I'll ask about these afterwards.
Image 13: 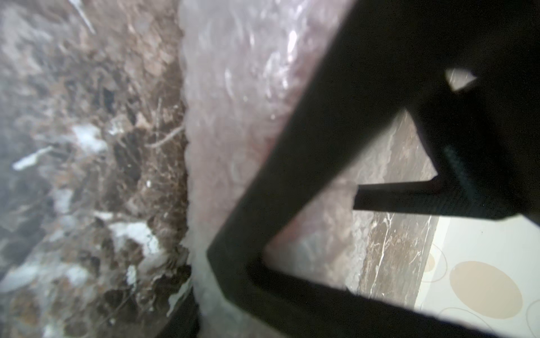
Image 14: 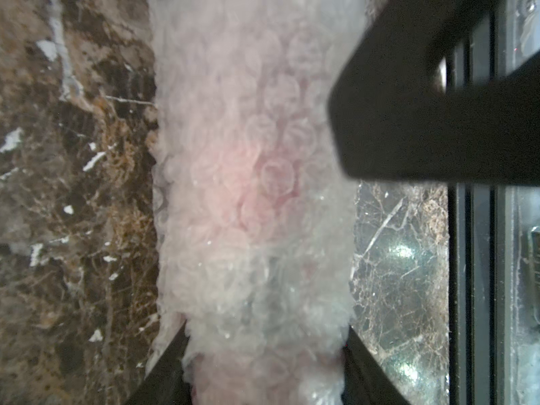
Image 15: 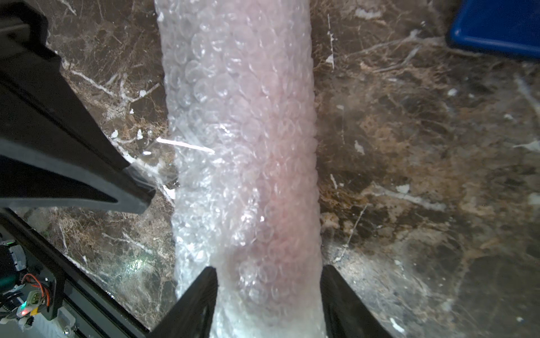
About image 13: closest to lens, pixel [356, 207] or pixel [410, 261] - Pixel [356, 207].
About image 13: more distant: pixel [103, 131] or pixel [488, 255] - Pixel [488, 255].
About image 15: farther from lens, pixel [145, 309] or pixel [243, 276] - Pixel [145, 309].
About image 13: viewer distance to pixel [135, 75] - 2.5 in.
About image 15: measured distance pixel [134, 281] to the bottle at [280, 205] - 8.9 in.
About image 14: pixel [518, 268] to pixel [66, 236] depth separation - 4.0 in.
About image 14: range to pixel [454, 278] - 6.9 in.
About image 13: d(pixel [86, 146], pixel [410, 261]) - 18.6 in.
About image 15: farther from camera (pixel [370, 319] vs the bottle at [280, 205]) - The bottle at [280, 205].
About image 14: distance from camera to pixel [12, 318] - 3.4 in.
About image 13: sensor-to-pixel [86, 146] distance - 2.4 in.
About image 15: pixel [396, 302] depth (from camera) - 4.9 in.
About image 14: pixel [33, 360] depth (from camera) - 3.5 in.
